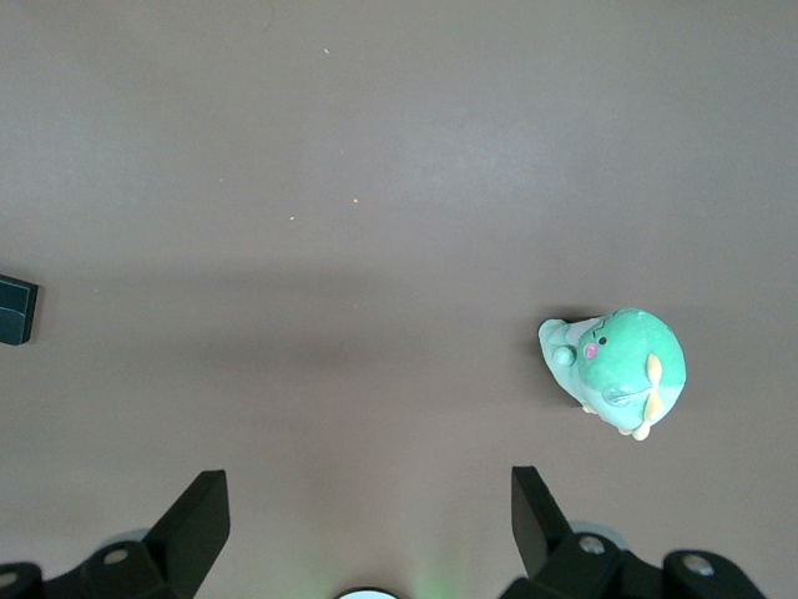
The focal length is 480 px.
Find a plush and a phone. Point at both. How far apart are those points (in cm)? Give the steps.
Plush: pixel (617, 371), depth ≈ 47.1 cm
Phone: pixel (15, 310), depth ≈ 61.4 cm
Gap across the image ≈ 71.0 cm
Depth gap = 61.4 - 47.1 = 14.3 cm
Distance = √(gap across the image² + depth gap²) = √(71.0² + 14.3²) = 72.4 cm
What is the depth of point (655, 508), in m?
0.689
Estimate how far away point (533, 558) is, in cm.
12.9
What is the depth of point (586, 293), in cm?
62.7
